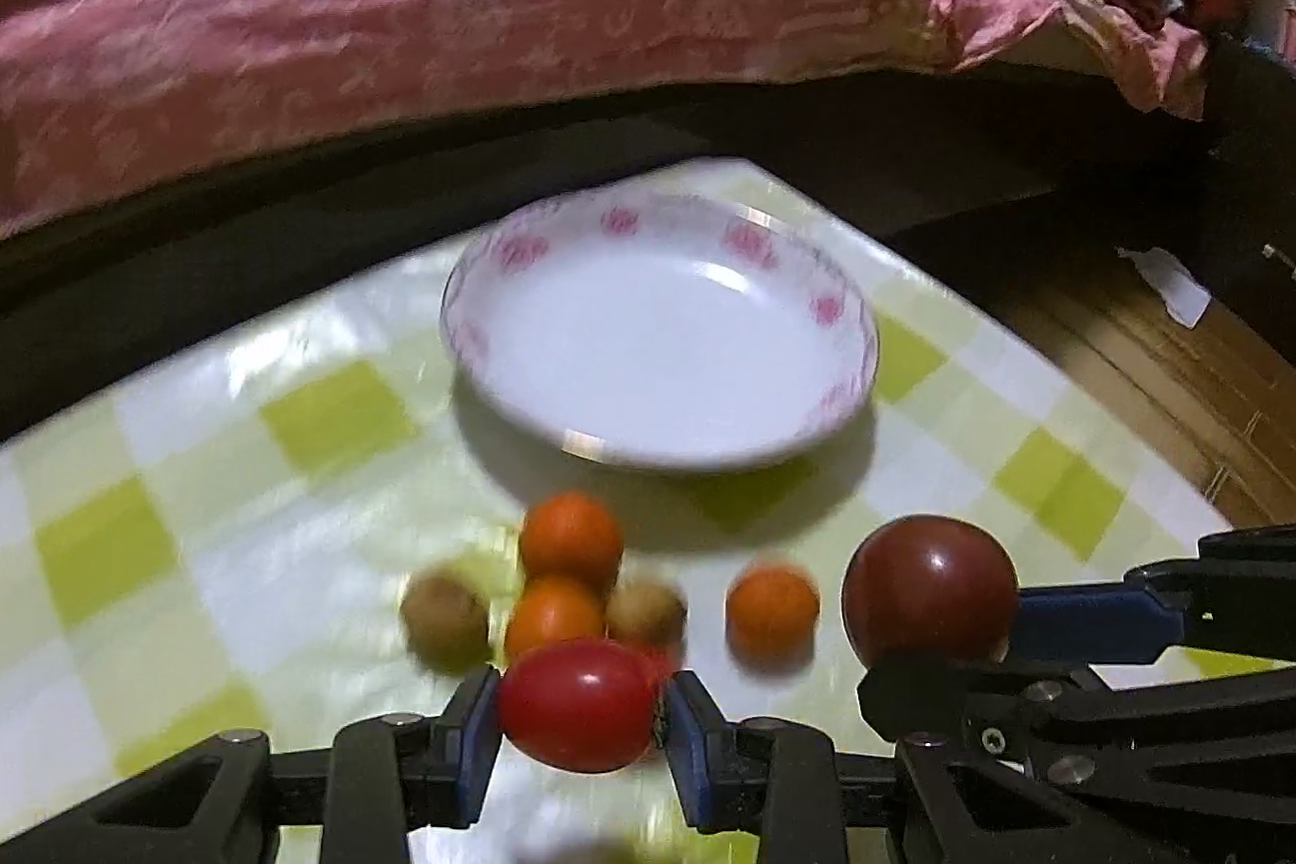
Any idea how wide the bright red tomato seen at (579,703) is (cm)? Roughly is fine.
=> 3 centimetres or so.
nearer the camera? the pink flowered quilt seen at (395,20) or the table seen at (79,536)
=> The table sits closer.
